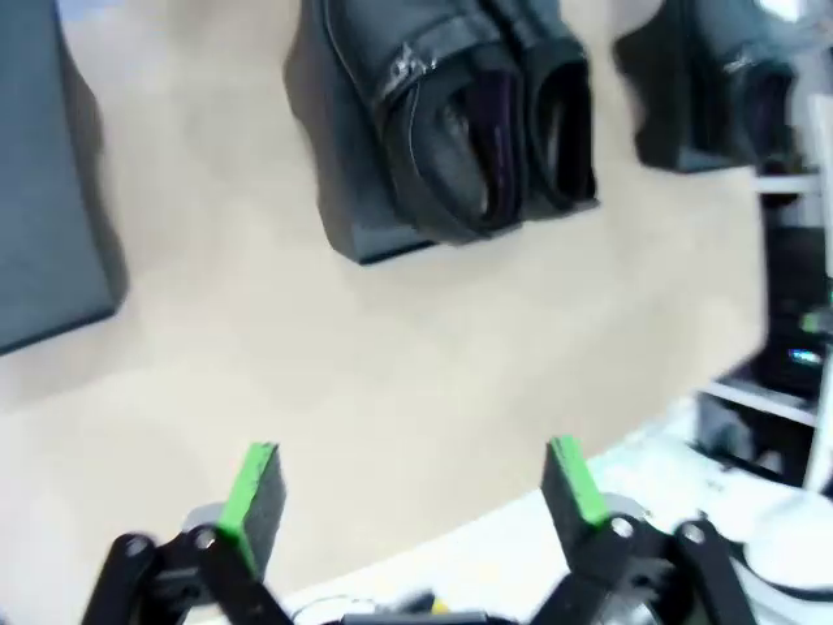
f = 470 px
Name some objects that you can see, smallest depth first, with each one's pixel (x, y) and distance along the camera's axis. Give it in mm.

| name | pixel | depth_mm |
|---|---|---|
| black leather shoe | [713, 82] | 411 |
| white shelf rack | [807, 184] | 1156 |
| white shelf rack | [738, 391] | 1819 |

